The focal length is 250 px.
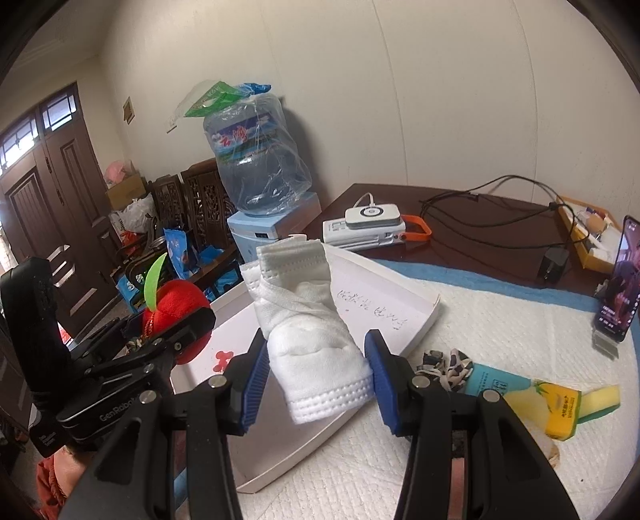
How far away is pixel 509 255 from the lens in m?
0.335

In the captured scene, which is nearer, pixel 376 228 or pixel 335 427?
pixel 335 427

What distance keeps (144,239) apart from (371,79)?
1.880 m

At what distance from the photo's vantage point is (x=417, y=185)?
671 millimetres

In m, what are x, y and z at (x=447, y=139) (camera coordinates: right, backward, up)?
(0.350, -0.529, 0.354)

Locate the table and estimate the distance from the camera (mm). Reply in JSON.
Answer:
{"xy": [490, 212], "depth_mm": 455}

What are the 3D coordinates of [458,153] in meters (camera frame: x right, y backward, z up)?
(0.383, -0.536, 0.320)

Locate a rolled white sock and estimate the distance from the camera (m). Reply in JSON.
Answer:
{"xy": [312, 331], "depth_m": 0.100}

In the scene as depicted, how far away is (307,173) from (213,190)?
2.040 ft

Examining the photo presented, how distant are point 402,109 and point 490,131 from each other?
0.817 feet

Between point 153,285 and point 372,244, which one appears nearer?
point 153,285

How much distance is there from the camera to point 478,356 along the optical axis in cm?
22.6

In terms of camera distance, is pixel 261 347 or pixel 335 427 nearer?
pixel 261 347

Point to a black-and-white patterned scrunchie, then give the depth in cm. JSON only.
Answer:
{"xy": [441, 363], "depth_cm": 21.3}

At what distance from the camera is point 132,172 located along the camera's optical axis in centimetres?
175.5

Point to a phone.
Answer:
(617, 280)

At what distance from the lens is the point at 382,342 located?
10.5 cm

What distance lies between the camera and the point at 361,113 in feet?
2.022

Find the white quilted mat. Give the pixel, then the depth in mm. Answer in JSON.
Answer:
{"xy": [500, 331], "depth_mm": 240}

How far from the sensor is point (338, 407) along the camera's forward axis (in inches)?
3.31

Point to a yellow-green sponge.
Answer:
(600,399)

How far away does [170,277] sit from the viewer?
4.236ft

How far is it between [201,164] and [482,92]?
1236mm
